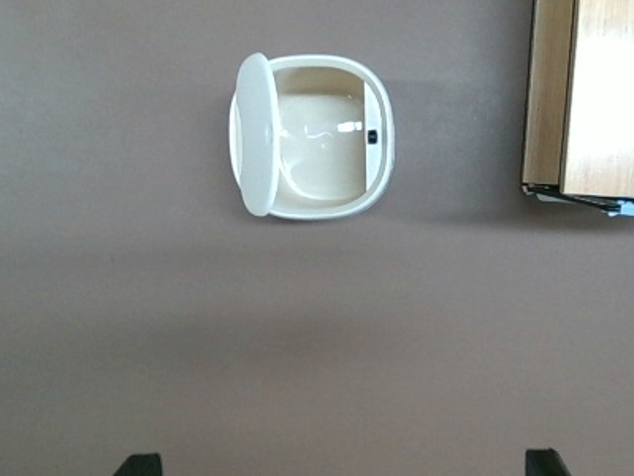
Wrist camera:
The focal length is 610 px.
> I'd like to know which is nearer the camera: the point at (x=311, y=70) or the point at (x=390, y=92).
Going with the point at (x=311, y=70).
> Tell me how far into the scene the point at (x=490, y=238) sits, measured from the camera. [cm]
Roughly 61.6 centimetres from the viewpoint.
> What is the distance between the camera and the trash can at (x=314, y=135) in cm?
That's 61.9 centimetres.
> How far is the point at (x=611, y=34) from me, looking through this camera in cm?
Looks like 42.8 centimetres.
> What's the camera depth reading for the point at (x=527, y=368) in cm?
Approximately 62.9 centimetres.
> depth of the point at (x=154, y=108)
[cm]
64.2 centimetres from the camera.
> Distance of the point at (x=160, y=197) from the lens in cm?
65.3 centimetres from the camera.
